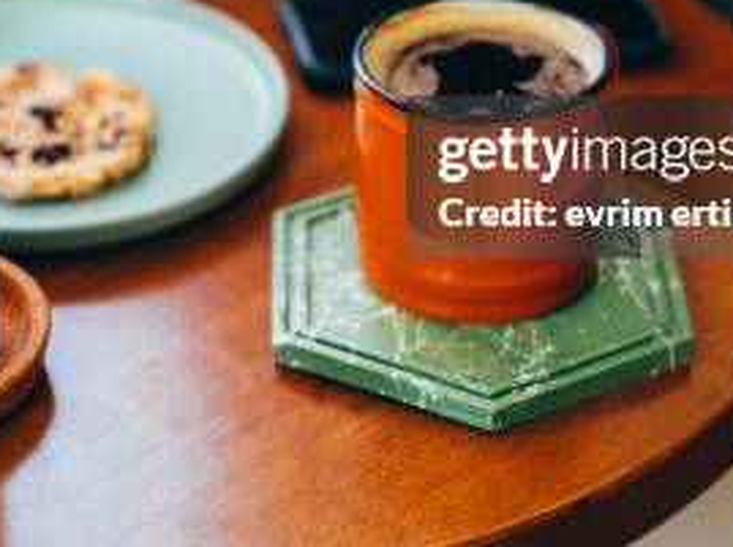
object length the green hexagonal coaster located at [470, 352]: 0.12 metres.
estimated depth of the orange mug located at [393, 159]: 0.91 metres.
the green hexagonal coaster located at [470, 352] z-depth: 0.91 metres.
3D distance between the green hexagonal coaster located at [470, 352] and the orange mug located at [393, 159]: 0.06 metres.
